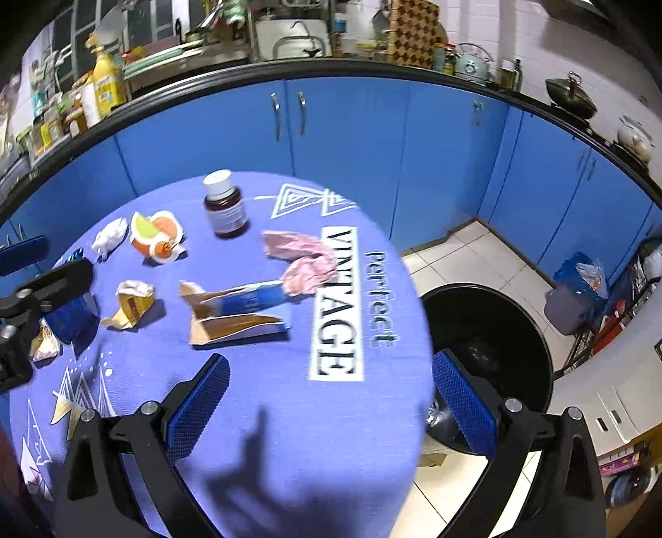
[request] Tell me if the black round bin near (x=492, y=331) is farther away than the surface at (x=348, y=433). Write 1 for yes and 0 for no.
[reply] 1
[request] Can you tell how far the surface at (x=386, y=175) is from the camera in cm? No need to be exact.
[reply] Approximately 73cm.
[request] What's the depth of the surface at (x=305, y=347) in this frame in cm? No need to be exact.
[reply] I'd estimate 18cm.
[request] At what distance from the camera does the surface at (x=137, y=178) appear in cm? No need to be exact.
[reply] Looks like 38cm.
